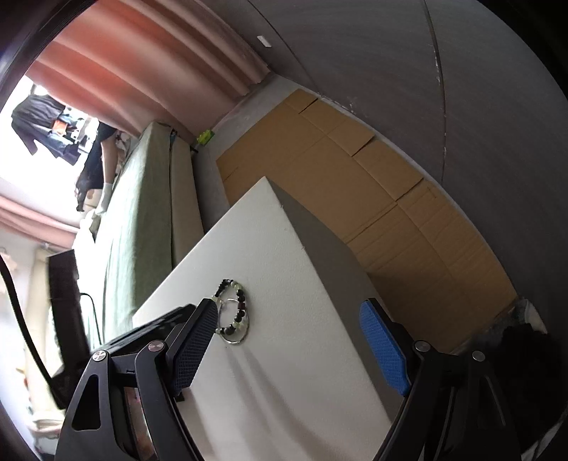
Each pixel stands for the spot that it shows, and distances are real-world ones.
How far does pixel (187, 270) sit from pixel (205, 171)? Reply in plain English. A string stretched from pixel (205, 171) to pixel (187, 270) would measure 112.9 centimeters.
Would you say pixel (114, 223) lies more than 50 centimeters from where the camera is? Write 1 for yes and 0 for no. 1
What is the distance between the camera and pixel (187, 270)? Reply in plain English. Along the camera's viewing axis, pixel (187, 270) is 29.5 centimeters out.
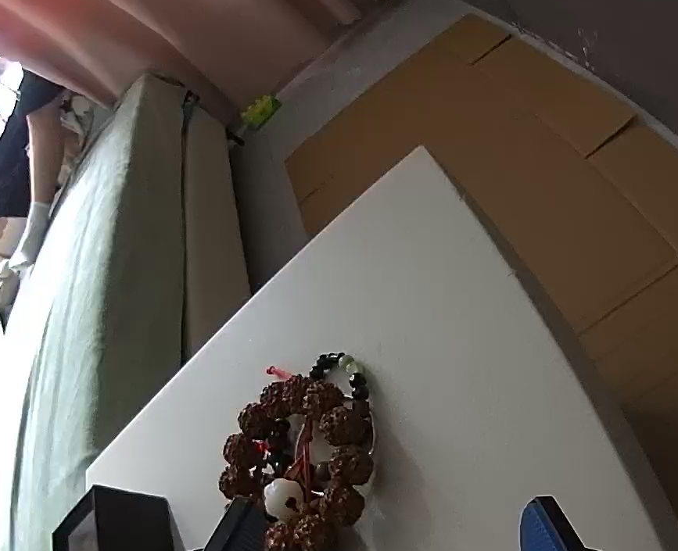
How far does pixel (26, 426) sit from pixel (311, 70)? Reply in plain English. A string stretched from pixel (311, 70) to pixel (26, 426) would measure 132.9 centimeters.
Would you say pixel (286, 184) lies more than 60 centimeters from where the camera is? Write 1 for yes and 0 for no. 1
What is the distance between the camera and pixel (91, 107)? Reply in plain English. Along the camera's viewing axis, pixel (91, 107) is 144.8 centimeters out.
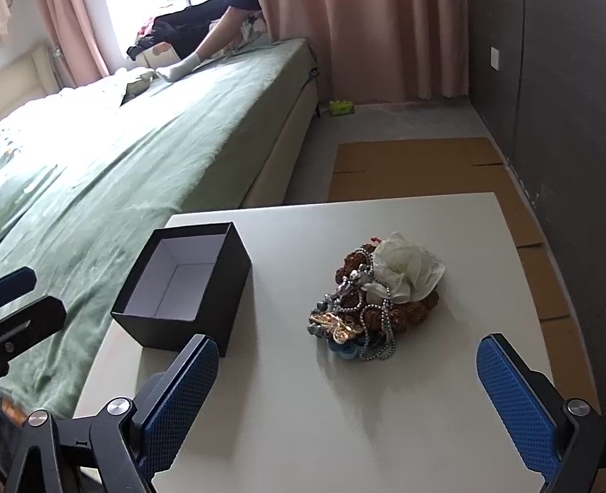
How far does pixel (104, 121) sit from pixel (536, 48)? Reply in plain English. A string stretched from pixel (536, 48) to pixel (104, 121) would measure 162.5 centimeters.
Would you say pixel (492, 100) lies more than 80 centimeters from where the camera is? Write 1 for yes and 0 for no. 1
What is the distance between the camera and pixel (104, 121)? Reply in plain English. Along the camera's viewing axis, pixel (104, 121) is 117.9 centimeters out.
